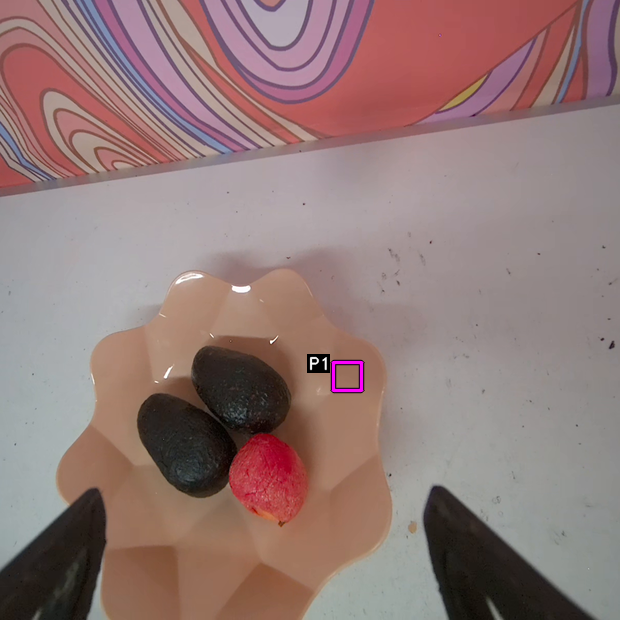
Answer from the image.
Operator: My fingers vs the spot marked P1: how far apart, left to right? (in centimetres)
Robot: 6.9 cm to the right
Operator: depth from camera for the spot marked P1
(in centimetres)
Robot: Approx. 26.7 cm
